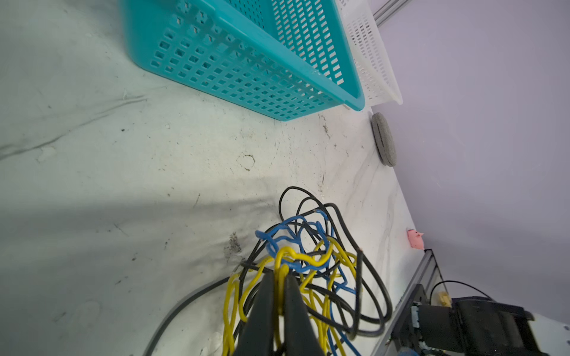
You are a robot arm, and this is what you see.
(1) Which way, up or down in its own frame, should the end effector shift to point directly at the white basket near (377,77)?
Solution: Up.
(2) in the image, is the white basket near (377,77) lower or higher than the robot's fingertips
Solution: Higher.
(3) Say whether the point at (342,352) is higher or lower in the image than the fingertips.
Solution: Lower.
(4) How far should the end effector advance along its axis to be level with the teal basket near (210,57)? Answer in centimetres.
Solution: 12.1 cm.
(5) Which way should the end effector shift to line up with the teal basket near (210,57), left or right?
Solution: Left.
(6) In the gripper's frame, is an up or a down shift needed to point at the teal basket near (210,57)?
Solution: Up.
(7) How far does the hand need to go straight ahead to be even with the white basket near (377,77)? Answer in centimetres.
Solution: 32.4 cm.
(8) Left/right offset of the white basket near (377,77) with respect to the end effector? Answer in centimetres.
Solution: 17.6 cm to the right.
